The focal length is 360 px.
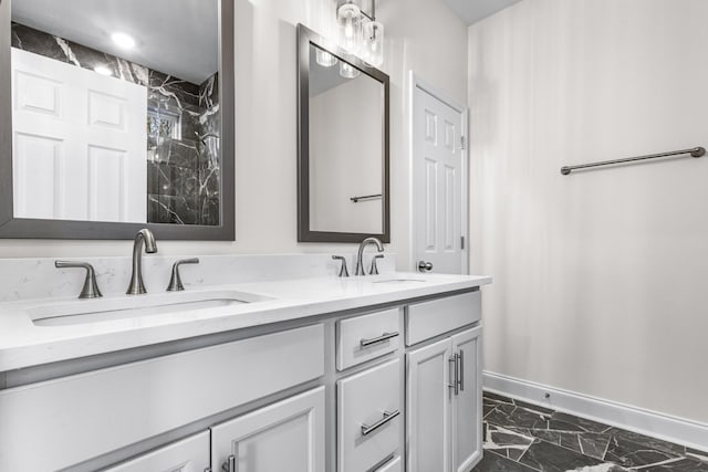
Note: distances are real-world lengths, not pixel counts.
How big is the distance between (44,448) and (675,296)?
2.52 m

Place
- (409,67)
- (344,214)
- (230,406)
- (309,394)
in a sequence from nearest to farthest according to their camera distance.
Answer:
1. (230,406)
2. (309,394)
3. (344,214)
4. (409,67)

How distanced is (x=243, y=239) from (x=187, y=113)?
18.4 inches

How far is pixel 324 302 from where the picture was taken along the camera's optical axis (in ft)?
2.80

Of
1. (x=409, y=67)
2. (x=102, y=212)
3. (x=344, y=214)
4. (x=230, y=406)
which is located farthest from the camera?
(x=409, y=67)

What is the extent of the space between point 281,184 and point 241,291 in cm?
55

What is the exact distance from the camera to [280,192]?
57.7 inches

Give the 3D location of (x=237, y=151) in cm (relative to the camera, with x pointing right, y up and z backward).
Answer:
(-43, 31, -132)

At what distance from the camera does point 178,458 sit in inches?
24.5

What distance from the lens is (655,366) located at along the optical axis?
6.34 feet

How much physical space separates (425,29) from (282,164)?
1.49 meters

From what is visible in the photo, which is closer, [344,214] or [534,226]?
[344,214]

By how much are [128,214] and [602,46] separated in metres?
2.61

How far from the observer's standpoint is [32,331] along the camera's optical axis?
0.56m

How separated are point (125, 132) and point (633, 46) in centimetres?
256

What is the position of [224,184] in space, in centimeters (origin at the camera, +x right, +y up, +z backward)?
(-46, 18, -127)

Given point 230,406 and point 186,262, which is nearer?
point 230,406

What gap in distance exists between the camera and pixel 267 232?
1412mm

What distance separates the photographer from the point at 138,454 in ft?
1.92

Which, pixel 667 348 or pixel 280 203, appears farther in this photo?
pixel 667 348

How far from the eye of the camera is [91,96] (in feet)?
3.26

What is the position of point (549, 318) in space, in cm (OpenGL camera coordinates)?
(125, -53, -231)

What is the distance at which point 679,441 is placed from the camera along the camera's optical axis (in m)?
1.83
